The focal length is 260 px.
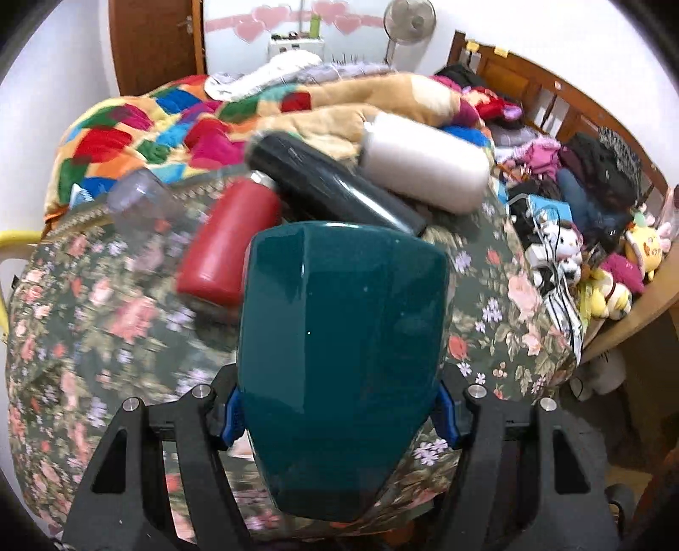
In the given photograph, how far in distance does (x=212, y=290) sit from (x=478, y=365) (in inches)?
8.40

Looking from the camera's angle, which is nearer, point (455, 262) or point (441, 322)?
point (441, 322)

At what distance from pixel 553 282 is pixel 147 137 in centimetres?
104.8

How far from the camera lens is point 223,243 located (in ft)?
0.540

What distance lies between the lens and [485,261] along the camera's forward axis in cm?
25.3

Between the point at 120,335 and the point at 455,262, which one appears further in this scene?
the point at 455,262

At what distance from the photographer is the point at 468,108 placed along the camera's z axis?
0.575 metres

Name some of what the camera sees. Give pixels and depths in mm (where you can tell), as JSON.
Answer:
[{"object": "white flask", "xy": [424, 160], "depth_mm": 230}, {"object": "black flask", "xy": [326, 182], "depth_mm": 204}, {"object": "clear glass tumbler", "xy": [139, 203]}, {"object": "dark teal cup", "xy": [342, 360], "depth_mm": 61}, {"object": "floral bedcover", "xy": [106, 322]}, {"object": "red flask", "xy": [229, 241], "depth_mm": 167}]

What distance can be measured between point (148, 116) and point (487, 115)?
3.801 feet

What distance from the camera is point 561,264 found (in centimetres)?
44.2

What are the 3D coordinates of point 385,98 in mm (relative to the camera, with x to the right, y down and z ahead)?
(112, -430, 531)

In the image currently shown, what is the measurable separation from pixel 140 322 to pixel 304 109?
618 mm

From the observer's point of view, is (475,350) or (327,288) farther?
(475,350)

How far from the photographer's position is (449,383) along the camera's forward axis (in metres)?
0.079

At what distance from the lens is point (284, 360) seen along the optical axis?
0.062 meters

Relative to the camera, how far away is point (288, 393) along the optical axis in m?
0.063

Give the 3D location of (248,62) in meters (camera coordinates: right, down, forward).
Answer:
(-0.669, -1.531, 1.335)

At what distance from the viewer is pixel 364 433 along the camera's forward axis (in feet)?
0.216
